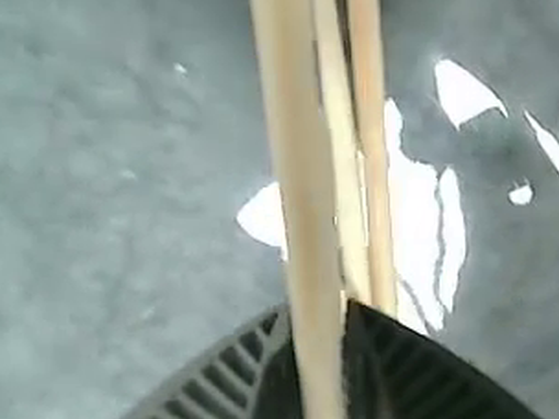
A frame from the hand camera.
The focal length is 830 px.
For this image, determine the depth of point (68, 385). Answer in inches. ~7.8in
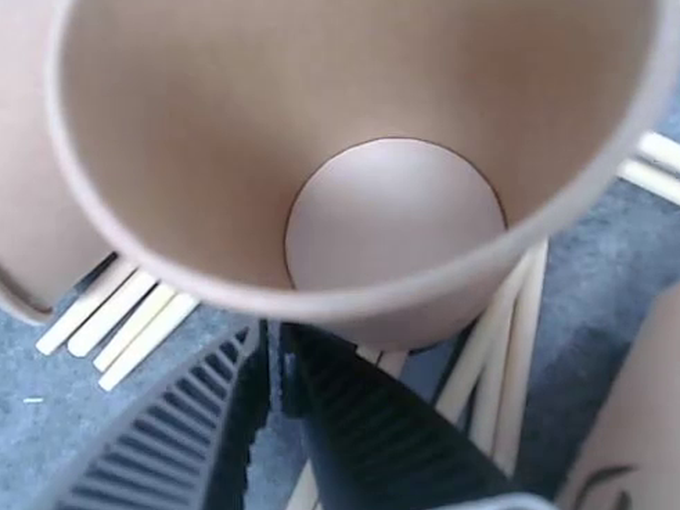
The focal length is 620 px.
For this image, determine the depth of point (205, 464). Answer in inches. ~3.4in
